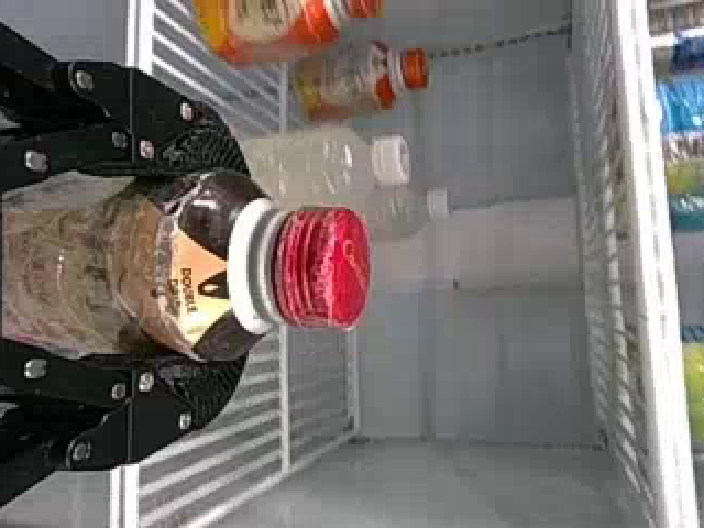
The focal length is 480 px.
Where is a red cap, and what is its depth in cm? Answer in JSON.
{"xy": [322, 267], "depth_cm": 14.2}
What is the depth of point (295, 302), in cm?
14.6
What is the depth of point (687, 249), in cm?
50.4
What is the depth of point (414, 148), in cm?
61.5
